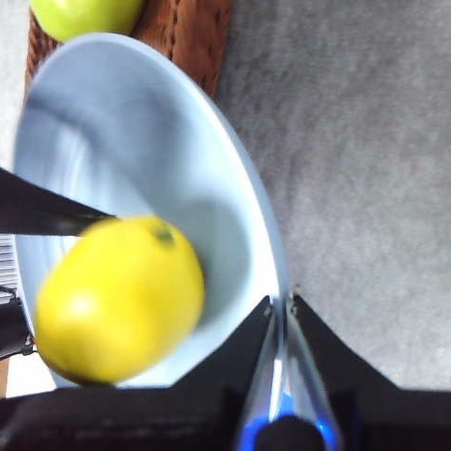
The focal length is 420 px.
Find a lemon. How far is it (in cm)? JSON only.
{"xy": [120, 301], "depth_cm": 15.7}
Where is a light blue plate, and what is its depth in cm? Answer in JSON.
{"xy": [120, 135], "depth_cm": 19.8}
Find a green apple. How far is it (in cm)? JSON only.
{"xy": [64, 19], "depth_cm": 30.1}
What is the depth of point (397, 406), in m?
0.06
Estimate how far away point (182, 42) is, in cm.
24.5
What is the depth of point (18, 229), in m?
0.18
